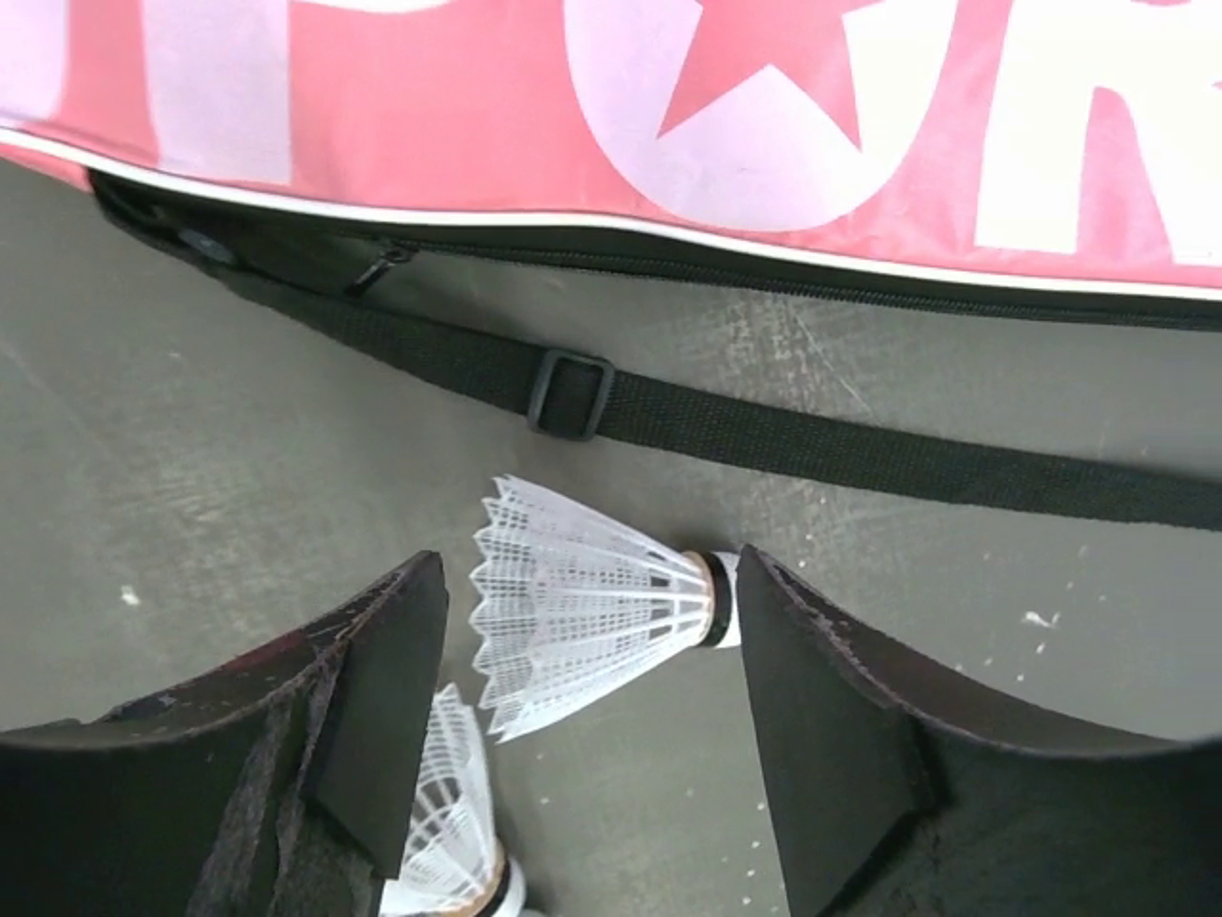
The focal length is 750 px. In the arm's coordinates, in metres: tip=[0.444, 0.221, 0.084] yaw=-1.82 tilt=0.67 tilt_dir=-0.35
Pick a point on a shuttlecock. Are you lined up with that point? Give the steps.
Shuttlecock: at (587, 602)
Spot straight below the gripper: (578, 502)
Error right in the picture ≈ 0.001 m
Error up in the picture ≈ -0.023 m
Picture right, in the arm's axes = (cos(yaw), sin(yaw)) = (cos(-1.82), sin(-1.82)) = (-0.247, -0.969)
Picture up, in the arm's axes = (-sin(yaw), cos(yaw)) = (0.969, -0.247)
Move = error right · picture right + error up · picture up = 0.001 · (-0.247, -0.969) + (-0.023) · (0.969, -0.247) = (-0.023, 0.005) m
Goal = tip + move = (0.444, 0.221) + (-0.023, 0.005) = (0.421, 0.226) m
Distance to move = √((-0.023)² + 0.005²) = 0.024 m
Lined up (within 0.02 m)? 0.024 ≥ 0.02, so no
